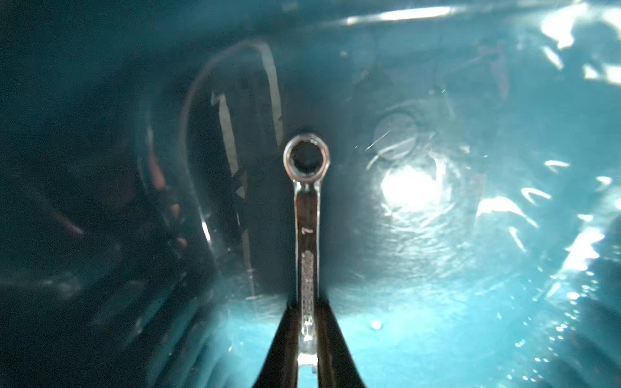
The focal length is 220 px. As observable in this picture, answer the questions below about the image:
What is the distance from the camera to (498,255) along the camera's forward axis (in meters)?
0.076

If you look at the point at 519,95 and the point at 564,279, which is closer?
the point at 519,95

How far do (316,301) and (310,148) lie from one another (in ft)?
0.193

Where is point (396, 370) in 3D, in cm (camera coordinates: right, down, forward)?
(4.3, 8.2, 10.7)

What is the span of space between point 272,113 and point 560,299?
0.121 meters

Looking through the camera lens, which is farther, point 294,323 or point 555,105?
point 294,323

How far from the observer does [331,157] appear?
2.42 inches

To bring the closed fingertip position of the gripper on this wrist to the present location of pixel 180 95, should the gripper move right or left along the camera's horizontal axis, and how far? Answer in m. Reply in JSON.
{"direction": "left", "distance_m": 0.032}

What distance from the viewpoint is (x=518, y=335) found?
0.304ft

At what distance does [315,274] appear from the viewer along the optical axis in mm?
80

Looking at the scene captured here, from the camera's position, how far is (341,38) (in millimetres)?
48

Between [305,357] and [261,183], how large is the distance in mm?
80

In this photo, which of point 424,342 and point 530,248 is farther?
point 424,342

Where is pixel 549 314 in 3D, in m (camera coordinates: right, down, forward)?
(0.094, 0.045, 0.085)

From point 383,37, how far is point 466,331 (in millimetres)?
111

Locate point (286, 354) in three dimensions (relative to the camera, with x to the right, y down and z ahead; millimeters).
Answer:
(-7, 47, 67)

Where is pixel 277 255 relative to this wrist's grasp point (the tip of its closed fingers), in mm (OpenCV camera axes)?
(-11, -29, -17)

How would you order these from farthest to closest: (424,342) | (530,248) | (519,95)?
(424,342) > (530,248) > (519,95)

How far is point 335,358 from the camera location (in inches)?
2.55

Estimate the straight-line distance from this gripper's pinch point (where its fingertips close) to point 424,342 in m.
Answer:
0.054

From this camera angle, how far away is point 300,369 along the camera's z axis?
102 mm

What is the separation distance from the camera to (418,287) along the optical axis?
83 mm

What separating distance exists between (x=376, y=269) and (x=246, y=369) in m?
0.080

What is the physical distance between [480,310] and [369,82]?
9.5cm

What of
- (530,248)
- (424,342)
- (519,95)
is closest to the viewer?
(519,95)

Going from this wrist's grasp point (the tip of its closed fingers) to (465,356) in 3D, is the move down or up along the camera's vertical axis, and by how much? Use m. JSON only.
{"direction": "down", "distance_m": 0.021}

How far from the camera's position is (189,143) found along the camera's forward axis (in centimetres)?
6.1
